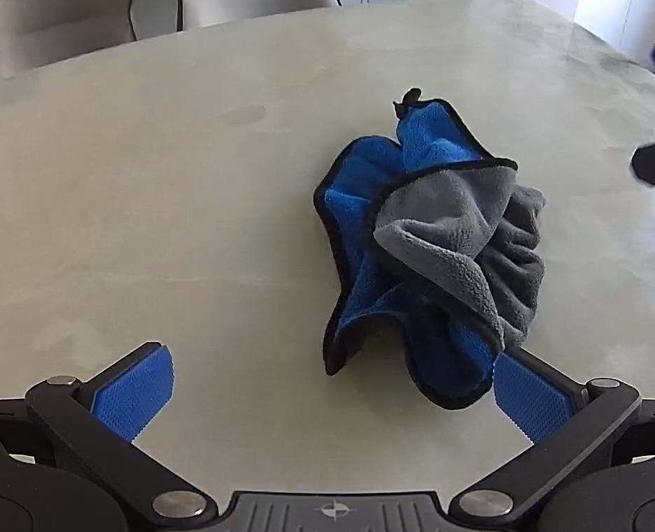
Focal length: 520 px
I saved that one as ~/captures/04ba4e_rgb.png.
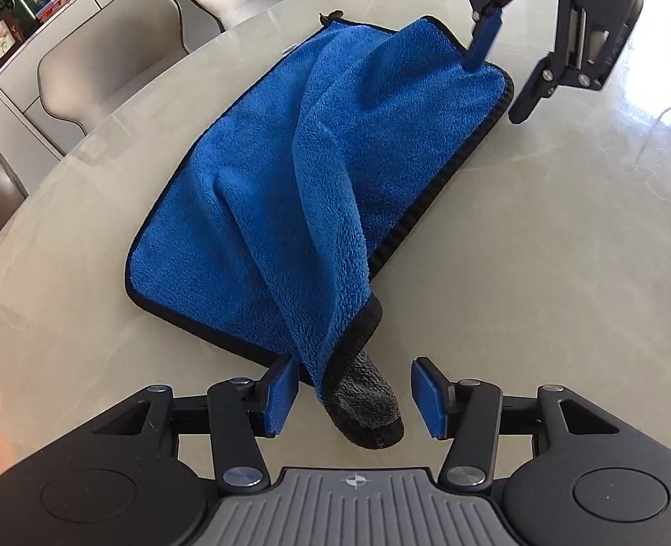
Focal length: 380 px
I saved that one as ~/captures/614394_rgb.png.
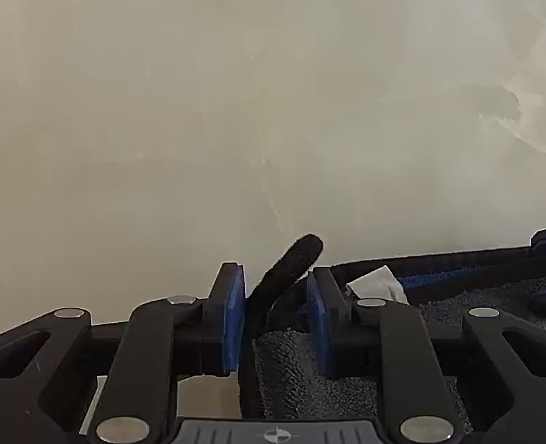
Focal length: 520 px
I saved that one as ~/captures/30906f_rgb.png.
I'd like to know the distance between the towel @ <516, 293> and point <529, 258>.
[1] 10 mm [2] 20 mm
2
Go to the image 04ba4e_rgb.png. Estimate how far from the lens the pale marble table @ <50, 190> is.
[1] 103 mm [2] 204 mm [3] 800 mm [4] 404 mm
4
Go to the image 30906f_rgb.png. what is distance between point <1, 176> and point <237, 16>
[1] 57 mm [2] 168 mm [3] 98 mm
2
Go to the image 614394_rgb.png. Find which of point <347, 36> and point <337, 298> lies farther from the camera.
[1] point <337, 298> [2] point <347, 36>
2
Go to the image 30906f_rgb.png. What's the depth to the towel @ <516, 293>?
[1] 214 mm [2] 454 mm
1
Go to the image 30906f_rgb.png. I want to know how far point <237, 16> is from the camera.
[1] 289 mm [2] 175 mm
1
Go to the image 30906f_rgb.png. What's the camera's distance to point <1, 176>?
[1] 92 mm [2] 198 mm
2
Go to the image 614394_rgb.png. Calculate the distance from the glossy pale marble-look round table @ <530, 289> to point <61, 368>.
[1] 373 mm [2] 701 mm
1
